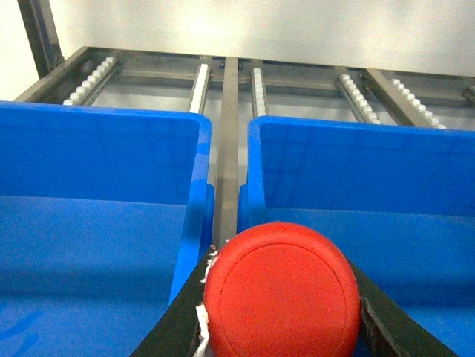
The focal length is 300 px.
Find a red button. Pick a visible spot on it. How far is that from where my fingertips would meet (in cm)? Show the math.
Where the fingertips would meet: pixel (271, 256), depth ~ 10.0 cm
Red button: pixel (283, 297), depth ~ 6.7 cm
Ahead = object depth - fingertip depth = 6.7 - 10.0 = -3.3 cm
Right of the fingertips ~ 0.0 cm
Down from the fingertips ~ 0.2 cm
Straight-line distance = sqrt(ahead**2 + right**2 + down**2) = sqrt((-3.3)**2 + 0.0**2 + 0.2**2) = 3.3 cm
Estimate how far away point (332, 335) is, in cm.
6.7
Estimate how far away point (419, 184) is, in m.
0.456
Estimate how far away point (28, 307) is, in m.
0.349
